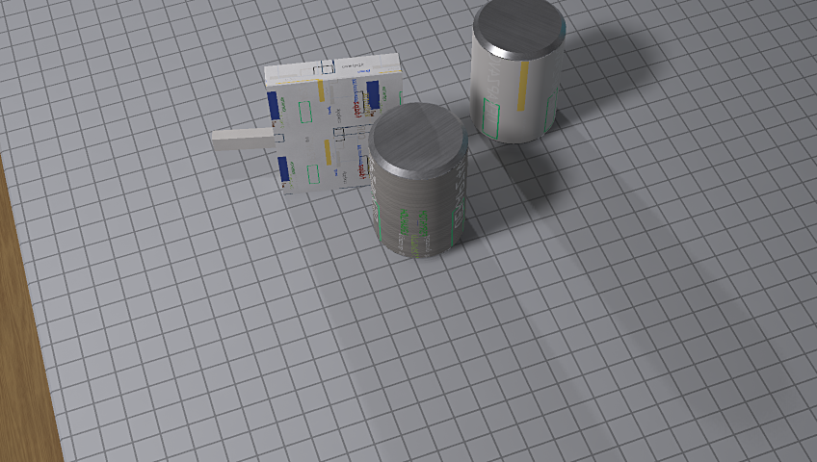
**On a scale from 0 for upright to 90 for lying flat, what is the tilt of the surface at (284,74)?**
90°

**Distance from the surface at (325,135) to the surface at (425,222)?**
0.107 metres

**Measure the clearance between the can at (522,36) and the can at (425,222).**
0.067 metres

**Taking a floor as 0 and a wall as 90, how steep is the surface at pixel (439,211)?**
90°

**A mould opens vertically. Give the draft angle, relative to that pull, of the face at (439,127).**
90°

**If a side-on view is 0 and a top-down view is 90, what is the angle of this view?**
54°

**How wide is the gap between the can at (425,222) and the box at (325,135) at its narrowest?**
0.007 metres

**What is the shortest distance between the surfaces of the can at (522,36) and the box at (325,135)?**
0.072 metres

